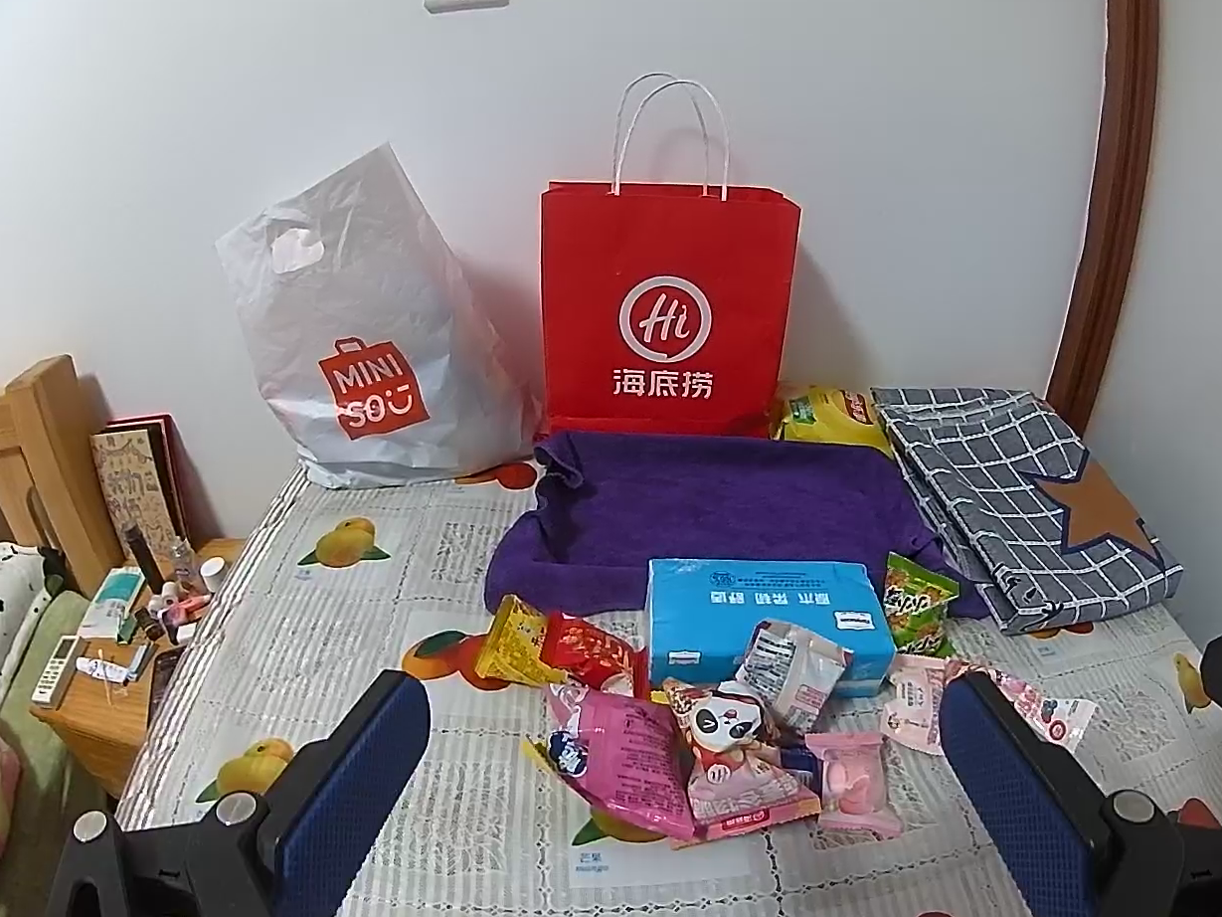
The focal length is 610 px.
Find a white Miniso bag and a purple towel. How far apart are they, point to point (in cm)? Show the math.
White Miniso bag: at (373, 347), depth ≈ 47.0 cm
Purple towel: at (615, 499), depth ≈ 56.6 cm
Gap across the image ≈ 24.4 cm
Depth gap = 56.6 - 47.0 = 9.6 cm
Straight-line distance = sqrt(gap across the image^2 + depth gap^2) = sqrt(24.4^2 + 9.6^2) = 26.2 cm
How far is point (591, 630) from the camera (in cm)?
36.4
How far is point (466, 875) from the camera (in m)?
0.27
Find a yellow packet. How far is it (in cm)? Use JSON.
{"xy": [510, 652], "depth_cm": 36.8}
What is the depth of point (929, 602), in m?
0.40
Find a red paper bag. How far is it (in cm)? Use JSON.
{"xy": [665, 284], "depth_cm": 52.7}
